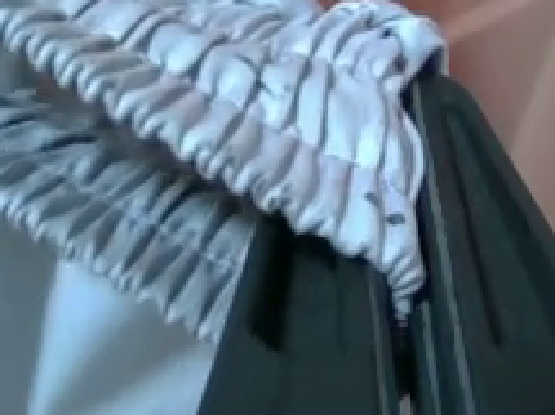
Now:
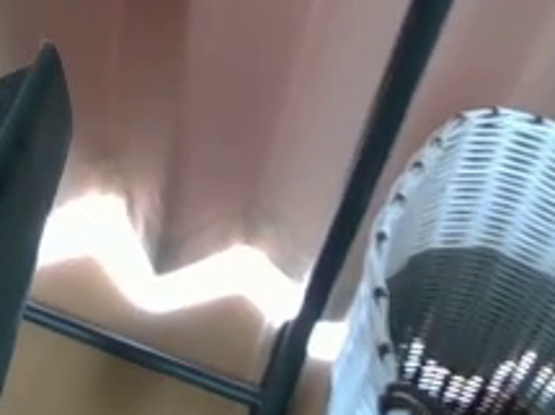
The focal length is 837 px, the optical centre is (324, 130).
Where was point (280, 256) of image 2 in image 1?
out of view
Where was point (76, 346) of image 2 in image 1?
out of view
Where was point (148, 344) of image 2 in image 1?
out of view
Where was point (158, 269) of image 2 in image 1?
out of view
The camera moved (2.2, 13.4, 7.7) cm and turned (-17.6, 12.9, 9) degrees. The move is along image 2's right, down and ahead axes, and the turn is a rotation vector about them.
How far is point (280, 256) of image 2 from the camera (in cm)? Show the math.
In image 1: out of view, so can't triangulate
Depth ≈ 97.8 cm
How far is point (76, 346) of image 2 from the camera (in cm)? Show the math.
In image 1: out of view, so can't triangulate
Depth ≈ 87.8 cm
